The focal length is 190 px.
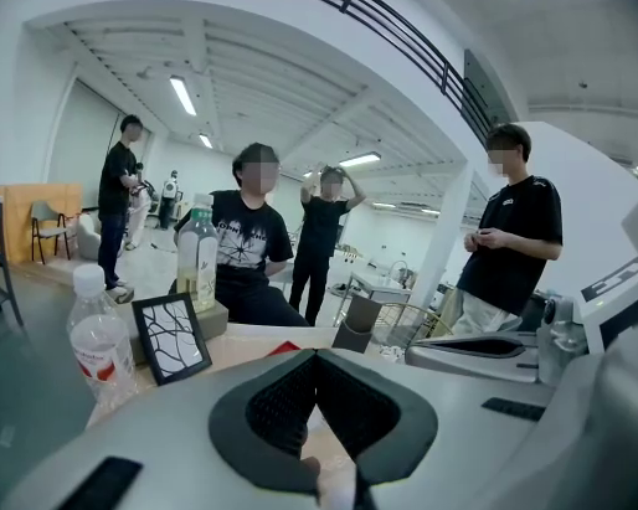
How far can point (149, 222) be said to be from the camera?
12.201ft

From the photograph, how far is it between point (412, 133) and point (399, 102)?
104.0 cm

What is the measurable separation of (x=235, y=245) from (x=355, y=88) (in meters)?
2.27

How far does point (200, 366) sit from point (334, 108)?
3.12 meters

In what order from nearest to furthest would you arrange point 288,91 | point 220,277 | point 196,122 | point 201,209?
point 201,209 < point 220,277 < point 288,91 < point 196,122

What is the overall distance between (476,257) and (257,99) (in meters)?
3.43

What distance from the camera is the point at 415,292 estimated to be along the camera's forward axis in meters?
2.43

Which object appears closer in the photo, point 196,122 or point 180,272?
point 180,272

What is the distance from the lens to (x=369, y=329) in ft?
1.49

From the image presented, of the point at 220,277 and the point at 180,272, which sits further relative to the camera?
the point at 220,277

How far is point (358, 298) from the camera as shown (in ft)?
1.56

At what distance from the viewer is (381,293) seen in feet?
6.38

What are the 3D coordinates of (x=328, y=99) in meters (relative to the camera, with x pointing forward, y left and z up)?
(2.120, -0.139, 2.101)

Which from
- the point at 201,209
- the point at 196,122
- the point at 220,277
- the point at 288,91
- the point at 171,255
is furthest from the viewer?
the point at 196,122

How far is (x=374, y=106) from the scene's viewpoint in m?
1.99

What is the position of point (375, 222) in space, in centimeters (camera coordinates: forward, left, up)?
(565.5, -175.2, 100.5)

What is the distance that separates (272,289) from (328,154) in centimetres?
440.5

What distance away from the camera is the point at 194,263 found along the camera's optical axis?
0.32m

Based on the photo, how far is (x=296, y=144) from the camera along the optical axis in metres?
4.00

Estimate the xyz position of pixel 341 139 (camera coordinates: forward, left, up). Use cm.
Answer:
(329.0, -45.2, 223.2)

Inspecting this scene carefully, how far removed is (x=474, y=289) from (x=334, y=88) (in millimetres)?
2520

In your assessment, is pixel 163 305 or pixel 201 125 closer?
pixel 163 305

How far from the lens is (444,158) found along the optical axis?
8.556ft
